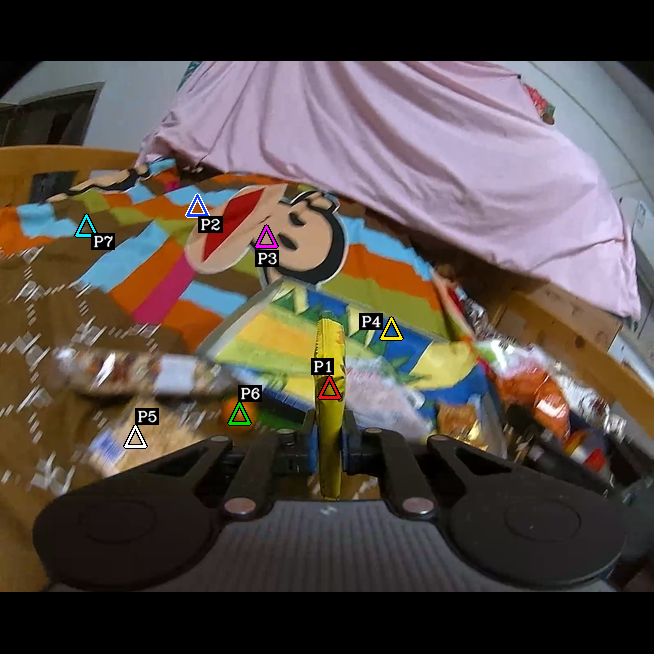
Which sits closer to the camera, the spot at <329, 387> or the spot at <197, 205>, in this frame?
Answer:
the spot at <329, 387>
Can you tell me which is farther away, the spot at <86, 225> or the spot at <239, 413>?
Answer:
the spot at <86, 225>
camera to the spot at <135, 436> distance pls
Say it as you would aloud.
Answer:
seventeen centimetres
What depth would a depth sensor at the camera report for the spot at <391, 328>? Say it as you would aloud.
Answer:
forty-eight centimetres
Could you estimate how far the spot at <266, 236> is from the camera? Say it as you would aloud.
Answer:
fifty-two centimetres
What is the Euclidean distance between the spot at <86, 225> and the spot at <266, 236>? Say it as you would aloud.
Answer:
thirty-two centimetres
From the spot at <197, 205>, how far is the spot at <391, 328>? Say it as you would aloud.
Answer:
forty-four centimetres
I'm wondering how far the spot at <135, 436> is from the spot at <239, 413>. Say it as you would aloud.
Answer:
ten centimetres
